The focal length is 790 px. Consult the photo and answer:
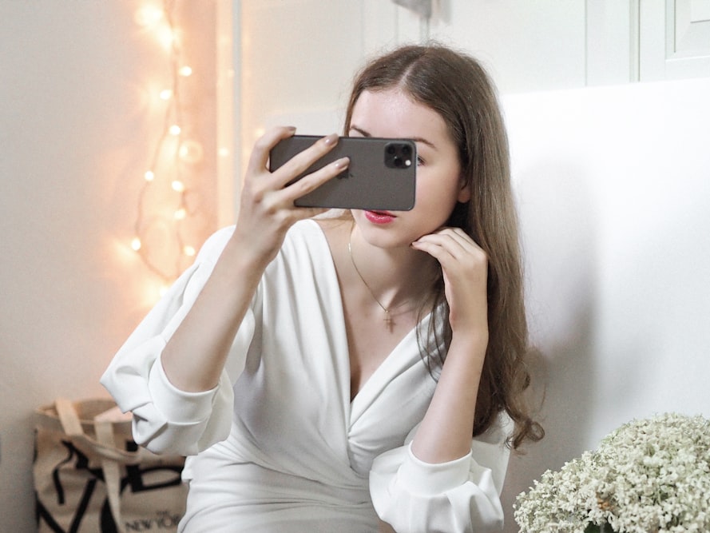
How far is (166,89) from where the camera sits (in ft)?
6.30

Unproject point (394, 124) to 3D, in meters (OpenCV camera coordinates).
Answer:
(0.05, -0.17, 0.92)

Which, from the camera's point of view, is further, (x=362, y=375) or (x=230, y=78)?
(x=230, y=78)

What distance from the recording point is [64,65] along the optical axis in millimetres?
1627

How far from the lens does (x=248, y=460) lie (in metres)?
1.03

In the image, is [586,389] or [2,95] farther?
[2,95]

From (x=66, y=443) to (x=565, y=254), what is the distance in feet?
3.31

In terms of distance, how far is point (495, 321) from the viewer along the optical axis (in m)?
1.02

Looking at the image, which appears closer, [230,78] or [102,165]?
[102,165]

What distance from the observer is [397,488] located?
945 millimetres

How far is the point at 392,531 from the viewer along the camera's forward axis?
3.72ft

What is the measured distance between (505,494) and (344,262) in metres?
0.40

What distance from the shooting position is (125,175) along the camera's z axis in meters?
1.79

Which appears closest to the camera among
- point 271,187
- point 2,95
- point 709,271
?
point 271,187

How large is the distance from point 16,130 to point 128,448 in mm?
656

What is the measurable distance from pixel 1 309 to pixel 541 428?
1.03m

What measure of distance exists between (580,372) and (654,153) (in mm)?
299

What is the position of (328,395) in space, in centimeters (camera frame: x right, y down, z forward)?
(-3, 16, 101)

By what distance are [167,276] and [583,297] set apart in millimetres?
1157

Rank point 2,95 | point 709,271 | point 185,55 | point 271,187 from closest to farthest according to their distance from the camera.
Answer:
point 271,187 < point 709,271 < point 2,95 < point 185,55

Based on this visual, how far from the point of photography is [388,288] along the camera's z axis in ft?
3.53

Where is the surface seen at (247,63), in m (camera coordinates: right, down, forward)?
(-0.28, -0.53, 2.05)

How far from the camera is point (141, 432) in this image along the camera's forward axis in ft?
2.84
